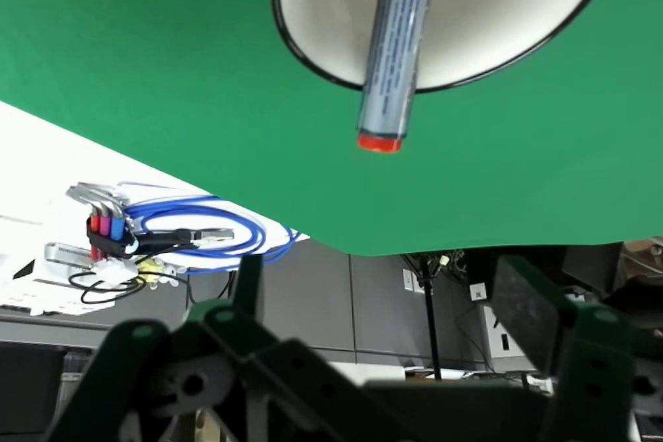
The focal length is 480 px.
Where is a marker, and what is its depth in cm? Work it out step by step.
Position in the image: (392, 66)
Edges: (368, 61), (416, 68)
Size in the image = sqrt((416 - 368)^2 + (68 - 61)^2) = 49 px
Actual size: about 1.6 cm
Depth = focal length * actual size / size in the image = 480 * 1.6 / 49 = 15.7 cm
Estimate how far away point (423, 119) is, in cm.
35.7
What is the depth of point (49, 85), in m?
0.323
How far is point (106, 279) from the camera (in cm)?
67.0
